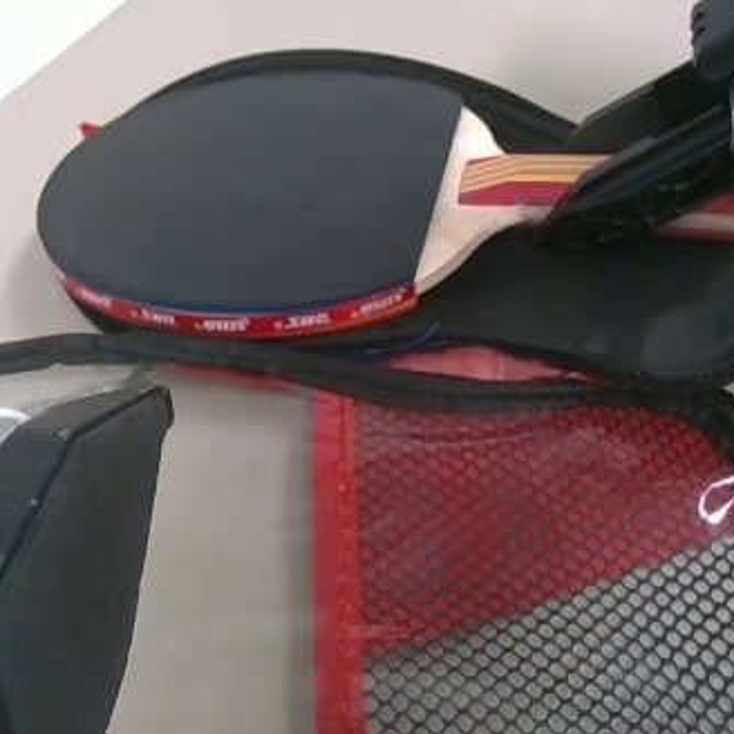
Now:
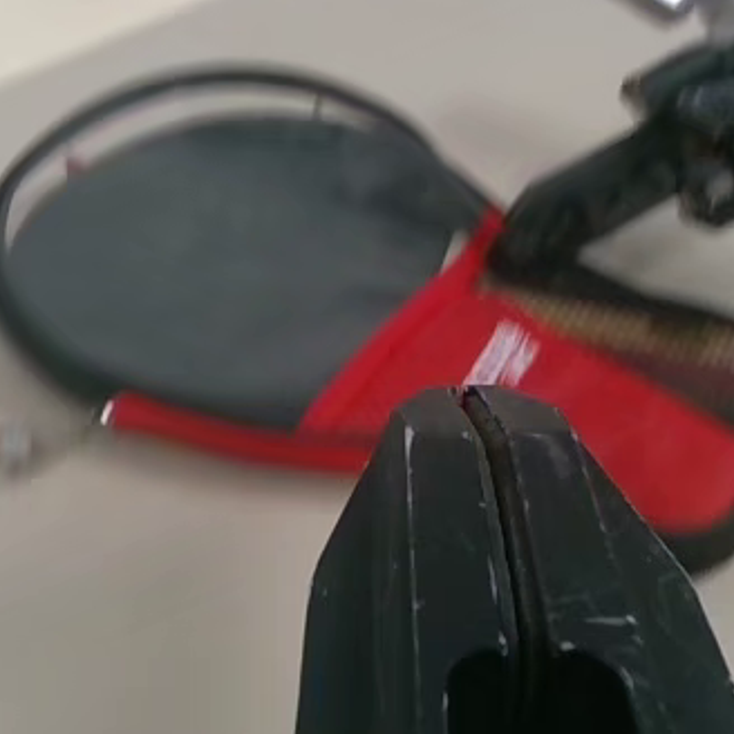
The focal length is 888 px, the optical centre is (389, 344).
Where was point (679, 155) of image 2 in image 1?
moved
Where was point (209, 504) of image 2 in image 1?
[292, 405]
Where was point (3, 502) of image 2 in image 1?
hidden
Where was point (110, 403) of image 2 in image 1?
moved
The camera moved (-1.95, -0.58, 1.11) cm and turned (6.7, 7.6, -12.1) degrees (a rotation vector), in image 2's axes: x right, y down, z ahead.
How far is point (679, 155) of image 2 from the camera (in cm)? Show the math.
In image 1: it moved, so can't triangulate
Depth ≈ 28.8 cm
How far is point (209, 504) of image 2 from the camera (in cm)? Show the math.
In image 1: (292, 405)
Lens distortion: small
Corrected for the turn = (292, 405) rotated by (-6.7, -7.6, 12.1) degrees = (146, 477)
Parallax in x = 146 − 209 = -63 px
Pixels from centre = 146 − 389 = -243 px
Depth = (focal length × move right − pixels from centre × move ahead) ÷ parallax = (888 × (-1.95) − (-243) × 1.11) ÷ (-63) = (-1731.6 − (-269.73)) ÷ (-63) = -1461.87 ÷ (-63) = 23.2 cm
